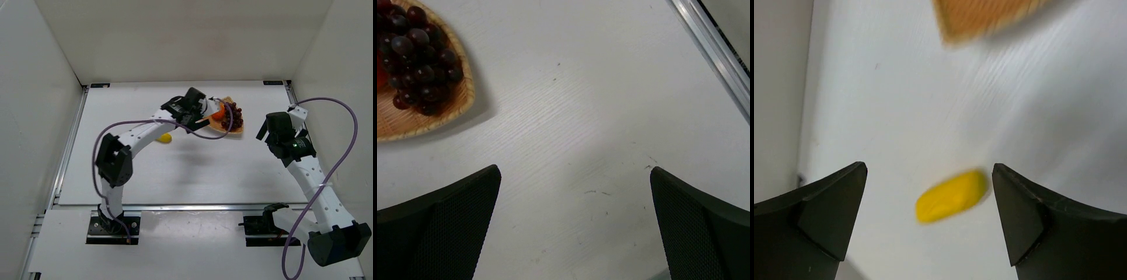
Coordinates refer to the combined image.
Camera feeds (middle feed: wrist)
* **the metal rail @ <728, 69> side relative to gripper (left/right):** right
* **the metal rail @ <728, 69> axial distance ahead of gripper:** 21.6cm
